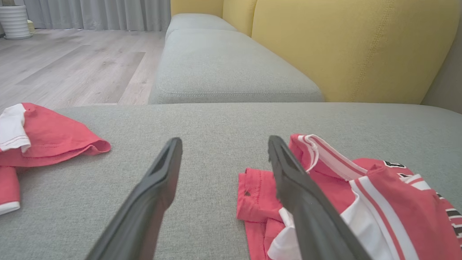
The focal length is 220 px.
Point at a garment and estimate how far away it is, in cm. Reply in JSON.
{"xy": [33, 138], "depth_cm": 27.7}
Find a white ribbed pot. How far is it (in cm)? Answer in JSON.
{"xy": [11, 14], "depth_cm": 242.2}
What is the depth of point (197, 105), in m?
0.48
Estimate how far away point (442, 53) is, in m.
0.63
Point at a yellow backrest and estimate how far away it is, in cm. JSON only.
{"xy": [361, 30], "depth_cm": 61.7}
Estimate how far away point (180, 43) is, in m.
1.04
